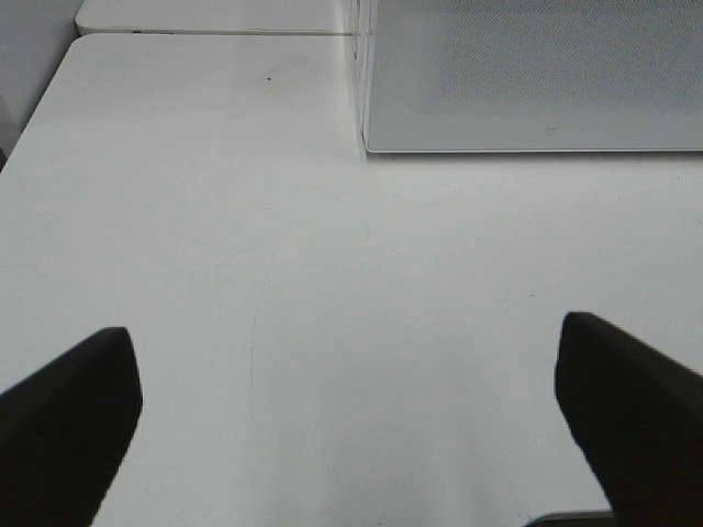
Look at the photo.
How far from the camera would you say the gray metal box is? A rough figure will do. Approximately 0.47 m.
